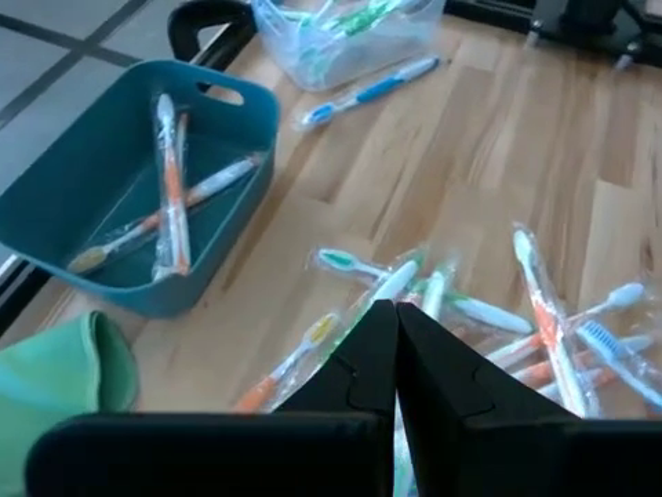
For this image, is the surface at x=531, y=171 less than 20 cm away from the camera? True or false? false
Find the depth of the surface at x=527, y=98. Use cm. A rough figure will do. about 48 cm
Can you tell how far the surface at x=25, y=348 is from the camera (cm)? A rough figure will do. about 32 cm
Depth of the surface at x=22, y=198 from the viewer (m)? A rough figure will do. about 0.33 m
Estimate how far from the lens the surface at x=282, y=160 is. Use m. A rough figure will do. about 0.43 m
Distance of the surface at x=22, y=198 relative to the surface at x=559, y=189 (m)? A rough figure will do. about 0.44 m
